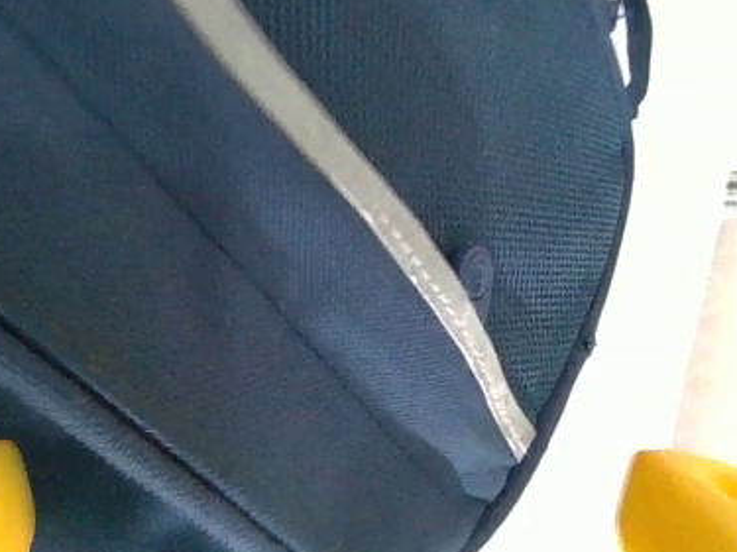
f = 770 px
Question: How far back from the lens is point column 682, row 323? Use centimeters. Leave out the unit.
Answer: 72.0

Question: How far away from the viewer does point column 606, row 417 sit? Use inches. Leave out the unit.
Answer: 23.2

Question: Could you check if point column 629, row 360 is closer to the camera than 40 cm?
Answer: no

